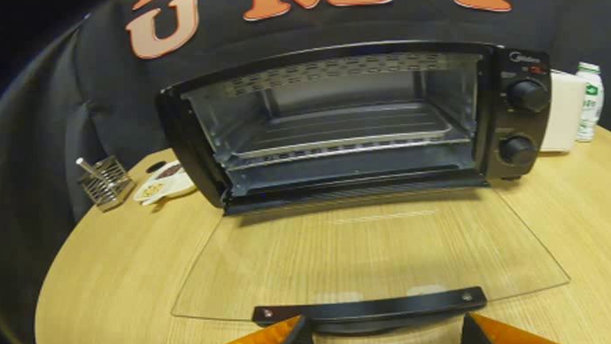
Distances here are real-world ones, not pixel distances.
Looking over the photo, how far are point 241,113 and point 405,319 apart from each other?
36.9 cm

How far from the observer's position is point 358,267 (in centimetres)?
22.5

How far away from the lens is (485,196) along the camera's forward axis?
0.269 metres

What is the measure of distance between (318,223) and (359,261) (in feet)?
0.241

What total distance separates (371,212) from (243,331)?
0.593 feet

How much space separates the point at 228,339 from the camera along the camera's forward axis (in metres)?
0.186

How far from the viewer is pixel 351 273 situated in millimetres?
220

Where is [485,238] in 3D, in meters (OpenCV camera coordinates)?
(0.158, 0.065, 0.214)

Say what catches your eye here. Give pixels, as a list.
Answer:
- toaster oven (352, 123)

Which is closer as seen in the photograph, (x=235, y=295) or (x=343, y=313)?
(x=343, y=313)

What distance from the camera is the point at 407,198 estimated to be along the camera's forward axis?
0.295 m

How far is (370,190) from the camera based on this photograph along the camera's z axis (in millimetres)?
281

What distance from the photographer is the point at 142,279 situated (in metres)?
0.279

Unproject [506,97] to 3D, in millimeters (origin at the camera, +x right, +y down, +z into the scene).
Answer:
(172, -87, 209)

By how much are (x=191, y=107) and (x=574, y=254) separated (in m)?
0.410

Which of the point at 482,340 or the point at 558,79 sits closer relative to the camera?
the point at 482,340

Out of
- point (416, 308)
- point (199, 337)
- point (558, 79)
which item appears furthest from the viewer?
point (558, 79)

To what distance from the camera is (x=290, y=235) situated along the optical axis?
0.940 ft
